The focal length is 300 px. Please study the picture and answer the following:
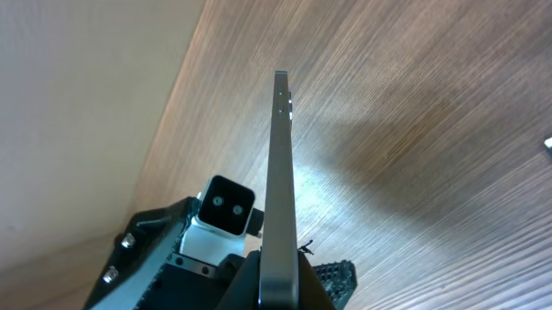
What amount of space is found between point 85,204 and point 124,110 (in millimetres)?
281

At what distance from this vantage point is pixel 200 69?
0.521 metres

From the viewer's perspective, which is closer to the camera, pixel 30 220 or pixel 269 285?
pixel 269 285

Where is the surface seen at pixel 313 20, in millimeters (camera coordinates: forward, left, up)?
(371, -47, 169)

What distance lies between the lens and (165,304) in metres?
0.176

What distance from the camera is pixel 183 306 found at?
0.178m

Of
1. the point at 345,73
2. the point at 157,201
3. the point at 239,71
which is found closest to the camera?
the point at 345,73

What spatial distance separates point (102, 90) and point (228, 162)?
239 millimetres

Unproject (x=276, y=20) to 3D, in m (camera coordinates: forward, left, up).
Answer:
(0.405, 0.000, 0.185)

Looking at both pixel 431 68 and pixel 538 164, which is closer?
pixel 538 164

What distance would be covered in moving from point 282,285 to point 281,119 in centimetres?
7.5

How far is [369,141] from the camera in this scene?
1.153 ft

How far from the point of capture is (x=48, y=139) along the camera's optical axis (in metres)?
0.488

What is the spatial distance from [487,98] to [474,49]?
4.8 cm

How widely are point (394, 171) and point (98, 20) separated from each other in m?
0.434

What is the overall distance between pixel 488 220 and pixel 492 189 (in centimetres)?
3.2

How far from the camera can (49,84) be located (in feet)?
1.385

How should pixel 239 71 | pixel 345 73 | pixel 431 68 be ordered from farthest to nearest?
1. pixel 239 71
2. pixel 345 73
3. pixel 431 68

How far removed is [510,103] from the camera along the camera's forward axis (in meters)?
0.263

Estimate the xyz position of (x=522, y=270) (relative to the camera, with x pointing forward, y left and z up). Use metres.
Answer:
(0.278, -0.236, -0.111)

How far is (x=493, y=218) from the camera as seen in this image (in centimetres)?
28.5

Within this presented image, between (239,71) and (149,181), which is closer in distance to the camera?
(239,71)

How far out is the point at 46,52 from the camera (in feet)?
1.274
